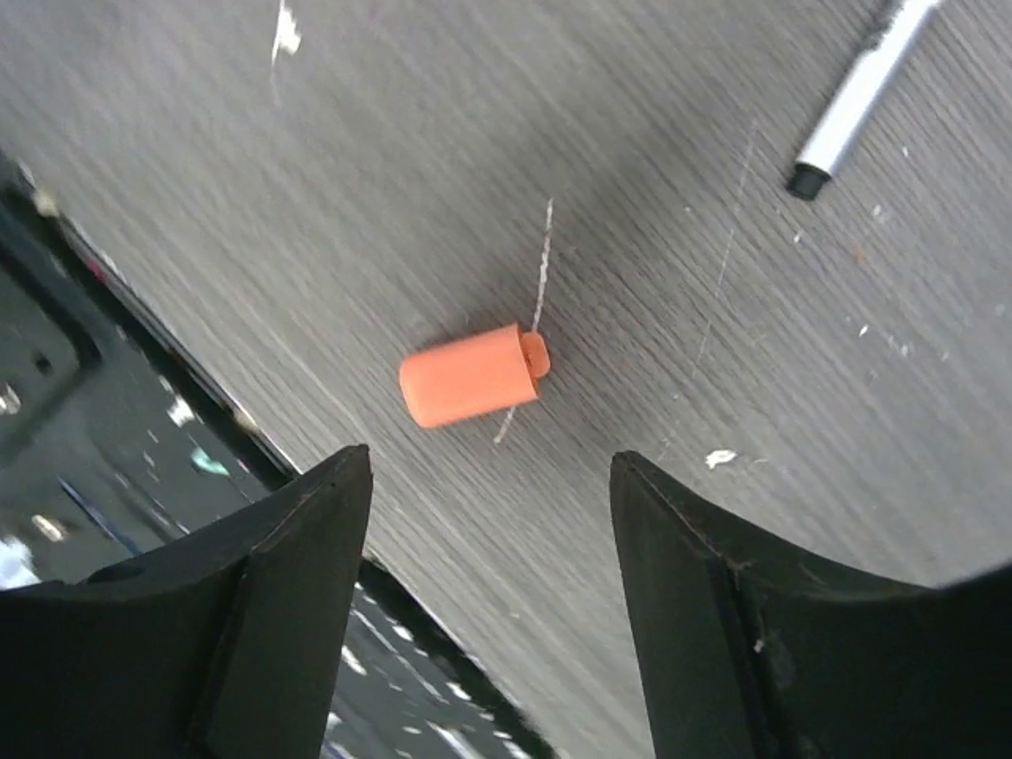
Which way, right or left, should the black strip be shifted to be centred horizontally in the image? right
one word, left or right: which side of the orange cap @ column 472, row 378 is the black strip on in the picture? left
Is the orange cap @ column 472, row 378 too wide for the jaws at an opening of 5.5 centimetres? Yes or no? No
